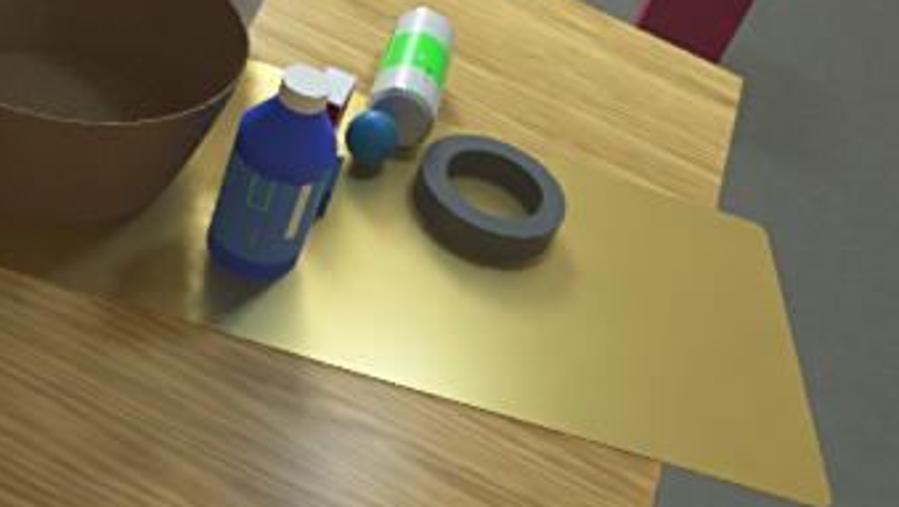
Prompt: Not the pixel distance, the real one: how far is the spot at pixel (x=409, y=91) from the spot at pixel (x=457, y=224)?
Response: Approximately 4.4 inches.

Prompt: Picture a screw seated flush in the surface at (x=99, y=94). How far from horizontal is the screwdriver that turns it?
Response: Approximately 90 degrees.

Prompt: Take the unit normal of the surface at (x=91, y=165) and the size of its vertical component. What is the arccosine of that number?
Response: Approximately 76 degrees.

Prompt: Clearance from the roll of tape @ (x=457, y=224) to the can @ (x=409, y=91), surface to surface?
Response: Approximately 0.3 inches.

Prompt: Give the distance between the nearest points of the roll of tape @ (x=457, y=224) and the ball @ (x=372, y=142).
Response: Approximately 0.8 inches.

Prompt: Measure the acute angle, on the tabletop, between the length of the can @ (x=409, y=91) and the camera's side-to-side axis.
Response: Approximately 82 degrees.

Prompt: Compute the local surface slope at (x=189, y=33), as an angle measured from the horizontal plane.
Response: Approximately 76 degrees.

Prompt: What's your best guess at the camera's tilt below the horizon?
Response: Approximately 39 degrees.

